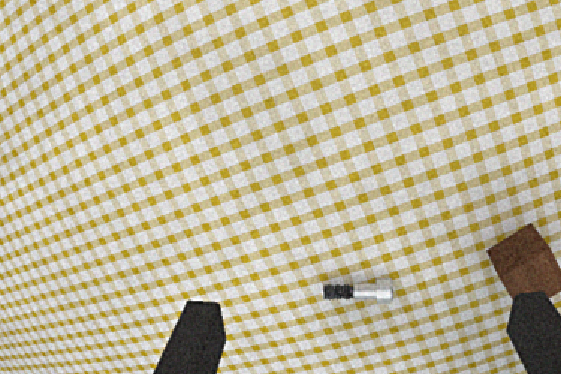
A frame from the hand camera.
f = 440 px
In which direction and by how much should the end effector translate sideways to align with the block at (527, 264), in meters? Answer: About 0.089m to the right, I think.
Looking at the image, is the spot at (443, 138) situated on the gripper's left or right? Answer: I'd say right.
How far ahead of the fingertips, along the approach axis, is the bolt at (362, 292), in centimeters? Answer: 9.9cm from the fingertips.
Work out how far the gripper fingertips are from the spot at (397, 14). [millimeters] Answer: 145mm in a straight line.
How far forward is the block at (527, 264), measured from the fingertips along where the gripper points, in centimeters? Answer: Roughly 7.4cm ahead of the tips.
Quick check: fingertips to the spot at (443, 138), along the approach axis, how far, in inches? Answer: The spot at (443, 138): 4.3in.
